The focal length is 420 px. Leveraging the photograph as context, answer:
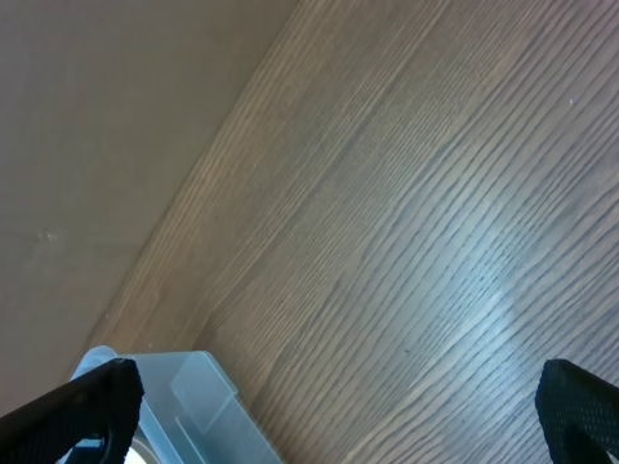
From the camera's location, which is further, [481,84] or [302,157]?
[302,157]

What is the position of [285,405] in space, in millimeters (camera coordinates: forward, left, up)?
(445, 25, -184)

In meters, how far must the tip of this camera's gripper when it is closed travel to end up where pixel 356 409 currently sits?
0.340

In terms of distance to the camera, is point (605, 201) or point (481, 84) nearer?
point (605, 201)

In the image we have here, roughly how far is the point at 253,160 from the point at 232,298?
16.4 centimetres

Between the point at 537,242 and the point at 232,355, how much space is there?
34.2 centimetres

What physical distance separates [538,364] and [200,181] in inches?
16.64

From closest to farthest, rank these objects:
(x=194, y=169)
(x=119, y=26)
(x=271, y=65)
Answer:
(x=119, y=26)
(x=271, y=65)
(x=194, y=169)

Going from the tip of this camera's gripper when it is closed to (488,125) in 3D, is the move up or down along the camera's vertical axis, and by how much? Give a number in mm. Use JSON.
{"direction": "up", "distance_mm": 129}

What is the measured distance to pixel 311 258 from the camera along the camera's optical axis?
1.458 feet

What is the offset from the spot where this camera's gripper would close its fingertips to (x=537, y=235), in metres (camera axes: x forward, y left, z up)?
(0.238, -0.182, 0.032)

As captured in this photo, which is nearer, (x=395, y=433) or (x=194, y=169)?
(x=395, y=433)

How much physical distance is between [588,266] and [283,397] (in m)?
0.318

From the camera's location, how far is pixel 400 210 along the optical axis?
1.301 ft

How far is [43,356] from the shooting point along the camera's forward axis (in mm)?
597

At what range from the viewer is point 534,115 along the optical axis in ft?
1.119

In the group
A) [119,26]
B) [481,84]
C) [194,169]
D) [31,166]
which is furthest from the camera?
[194,169]

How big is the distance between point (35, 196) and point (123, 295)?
20.1 cm

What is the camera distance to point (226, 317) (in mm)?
498

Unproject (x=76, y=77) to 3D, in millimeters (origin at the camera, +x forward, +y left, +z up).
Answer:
(397, 215, 143)

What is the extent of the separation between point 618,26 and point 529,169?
0.128 metres

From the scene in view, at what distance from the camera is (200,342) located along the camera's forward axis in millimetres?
516

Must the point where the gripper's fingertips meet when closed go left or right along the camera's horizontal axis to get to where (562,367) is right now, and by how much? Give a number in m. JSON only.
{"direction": "right", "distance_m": 0.047}

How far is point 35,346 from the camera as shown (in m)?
0.576

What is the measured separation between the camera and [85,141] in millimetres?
439

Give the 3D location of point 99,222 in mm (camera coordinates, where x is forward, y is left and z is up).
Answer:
(514, 250, 12)

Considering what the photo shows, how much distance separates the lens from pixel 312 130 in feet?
1.500
